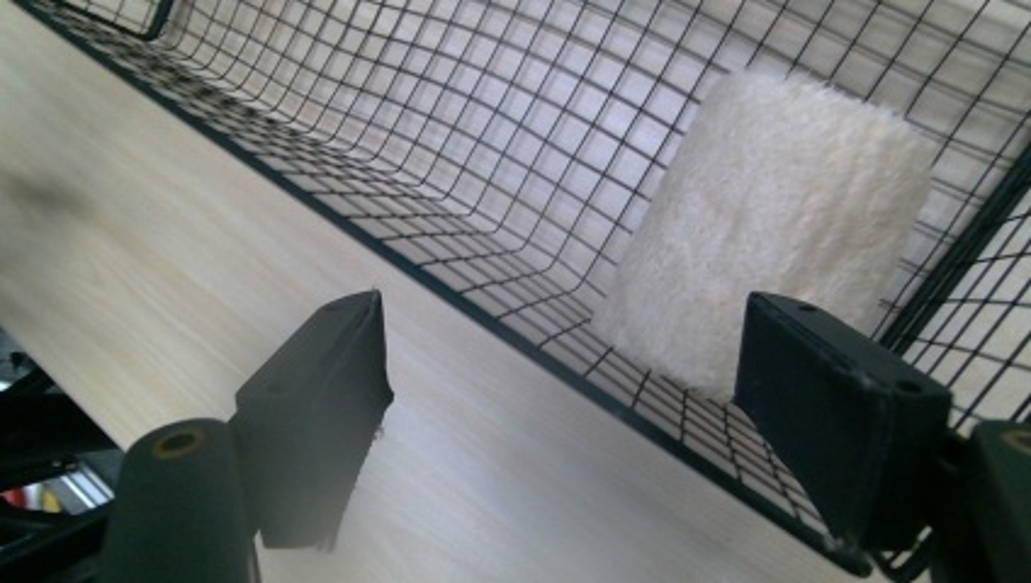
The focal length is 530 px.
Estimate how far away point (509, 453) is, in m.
0.210
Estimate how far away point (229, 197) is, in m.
0.265
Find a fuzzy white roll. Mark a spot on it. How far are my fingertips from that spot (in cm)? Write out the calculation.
Where the fingertips would meet: at (556, 321), depth ≈ 11.2 cm
Fuzzy white roll: at (779, 229), depth ≈ 12.0 cm
Ahead = object depth - fingertip depth = 12.0 - 11.2 = 0.8 cm
Right of the fingertips ≈ 5.1 cm
Down from the fingertips ≈ -2.1 cm
Total distance = sqrt(ahead^2 + right^2 + down^2) = sqrt(0.8^2 + 5.1^2 + (-2.1)^2) = 5.6 cm
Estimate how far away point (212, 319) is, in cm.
26.9
